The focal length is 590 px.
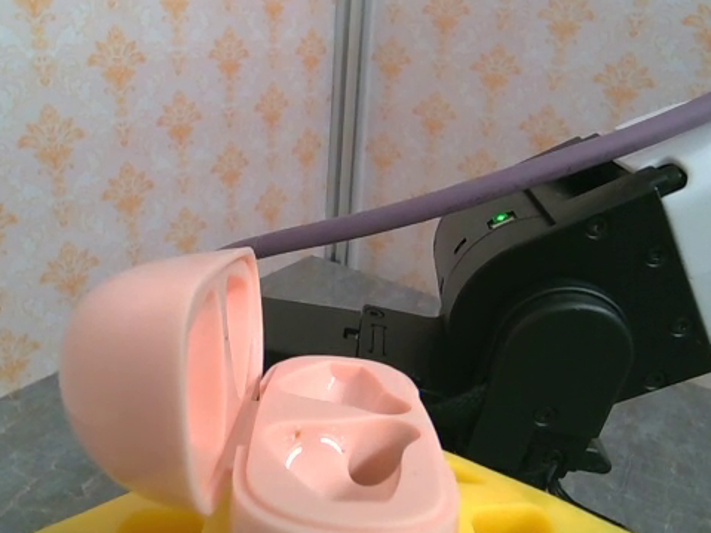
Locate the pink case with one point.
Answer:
[339,495]

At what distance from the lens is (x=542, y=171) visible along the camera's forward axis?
0.154 m

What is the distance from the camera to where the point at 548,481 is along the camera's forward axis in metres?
0.169

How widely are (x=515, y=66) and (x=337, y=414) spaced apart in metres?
0.692

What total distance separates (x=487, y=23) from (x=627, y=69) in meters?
0.164

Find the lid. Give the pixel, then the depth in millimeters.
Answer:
[161,368], 49 millimeters

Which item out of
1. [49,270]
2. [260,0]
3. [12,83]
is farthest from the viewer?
[260,0]

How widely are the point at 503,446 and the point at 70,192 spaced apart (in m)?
0.480

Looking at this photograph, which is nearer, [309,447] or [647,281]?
[309,447]

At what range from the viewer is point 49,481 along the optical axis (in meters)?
0.423

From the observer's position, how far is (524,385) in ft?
0.496

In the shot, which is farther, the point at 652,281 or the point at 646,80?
the point at 646,80

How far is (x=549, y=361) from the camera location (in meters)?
0.148

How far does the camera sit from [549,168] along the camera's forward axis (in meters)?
0.154

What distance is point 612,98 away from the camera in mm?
639

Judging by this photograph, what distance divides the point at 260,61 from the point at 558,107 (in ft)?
1.133

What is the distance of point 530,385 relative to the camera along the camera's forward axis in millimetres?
151

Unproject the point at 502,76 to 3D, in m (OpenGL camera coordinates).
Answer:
(0.172, 0.224, -0.695)

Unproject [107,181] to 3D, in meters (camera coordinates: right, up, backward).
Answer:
(-0.238, 0.081, -0.546)
